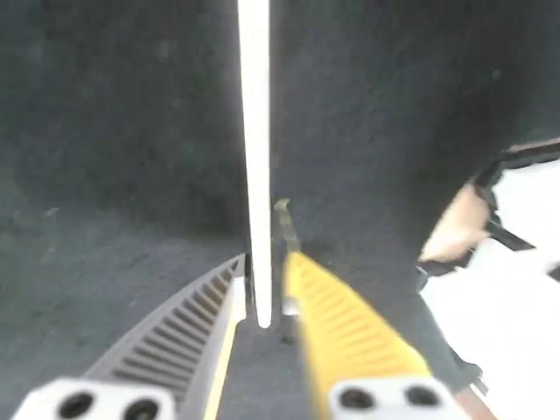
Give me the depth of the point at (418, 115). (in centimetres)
13.9 cm.

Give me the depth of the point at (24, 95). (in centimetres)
9.9 cm.

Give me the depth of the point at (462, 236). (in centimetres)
17.7 cm.

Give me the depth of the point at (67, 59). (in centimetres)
9.8 cm.

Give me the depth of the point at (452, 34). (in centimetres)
12.8 cm.

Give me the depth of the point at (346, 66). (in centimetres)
12.2 cm.

